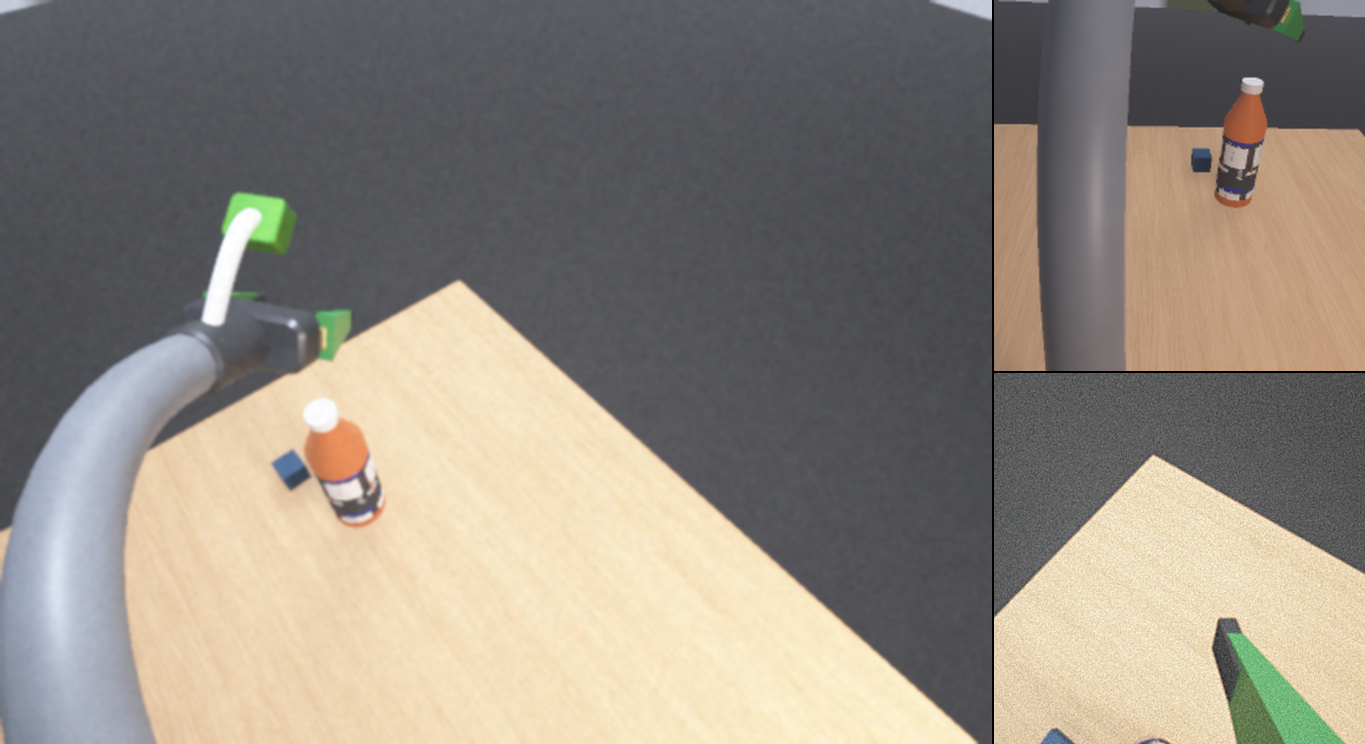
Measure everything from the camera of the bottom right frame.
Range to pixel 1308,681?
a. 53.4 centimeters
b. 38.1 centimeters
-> b. 38.1 centimeters
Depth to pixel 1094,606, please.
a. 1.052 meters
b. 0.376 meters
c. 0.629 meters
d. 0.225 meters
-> b. 0.376 meters
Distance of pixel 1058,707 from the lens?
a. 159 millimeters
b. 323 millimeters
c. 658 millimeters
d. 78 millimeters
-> b. 323 millimeters
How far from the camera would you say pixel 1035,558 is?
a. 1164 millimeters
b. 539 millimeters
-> a. 1164 millimeters
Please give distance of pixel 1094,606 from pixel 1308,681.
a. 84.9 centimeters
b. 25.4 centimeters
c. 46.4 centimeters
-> b. 25.4 centimeters
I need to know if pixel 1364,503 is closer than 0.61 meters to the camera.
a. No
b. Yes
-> a. No
